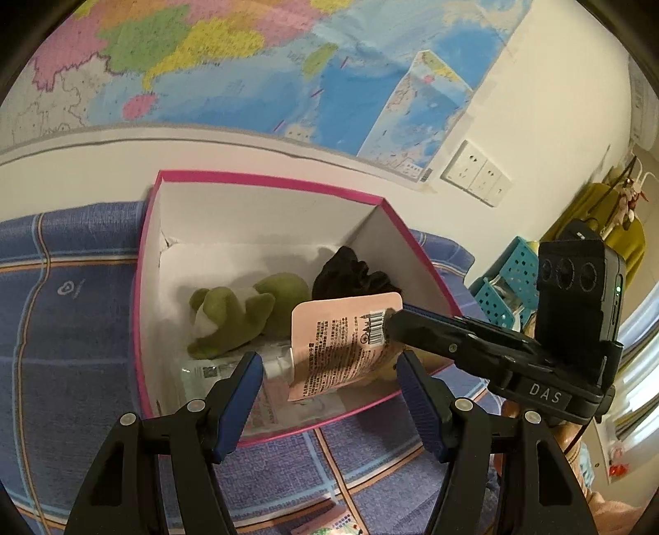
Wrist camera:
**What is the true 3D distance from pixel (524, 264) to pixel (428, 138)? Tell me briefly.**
Looks like 687 millimeters.

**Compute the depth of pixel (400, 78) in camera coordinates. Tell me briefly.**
221 millimeters from the camera.

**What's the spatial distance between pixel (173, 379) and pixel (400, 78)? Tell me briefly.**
~397 millimeters

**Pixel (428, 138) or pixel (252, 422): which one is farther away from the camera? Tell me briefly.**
Looks like pixel (428, 138).

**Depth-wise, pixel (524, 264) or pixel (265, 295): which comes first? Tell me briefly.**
I'd say pixel (265, 295).

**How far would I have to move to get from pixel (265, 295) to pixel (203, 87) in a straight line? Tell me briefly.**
Around 218 millimeters, point to point.

